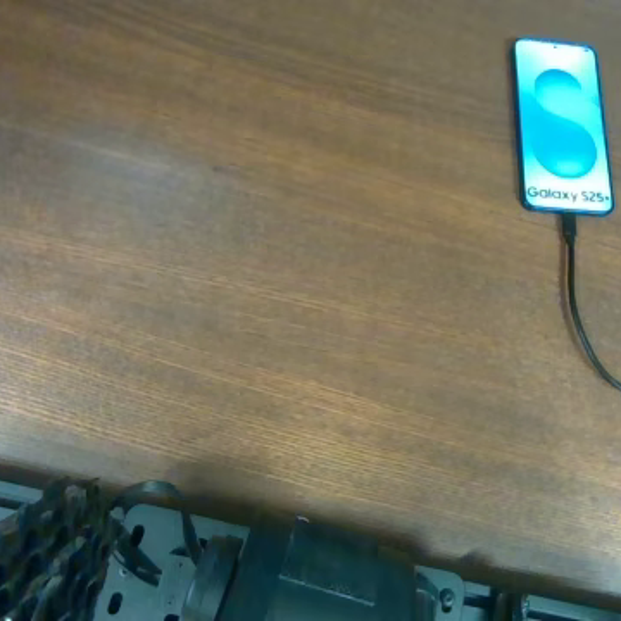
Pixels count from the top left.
The phone, relative to the gripper: left side or right side?
(1) left
(2) right
Answer: 2
Compute the distance along the gripper's forward axis from the finger tips to the phone.
(1) 41.9 cm
(2) 13.8 cm
(3) 24.0 cm
Answer: 1
As the gripper's camera sees it, which way, up or down, to aim at the phone?
(1) up
(2) down
Answer: 1
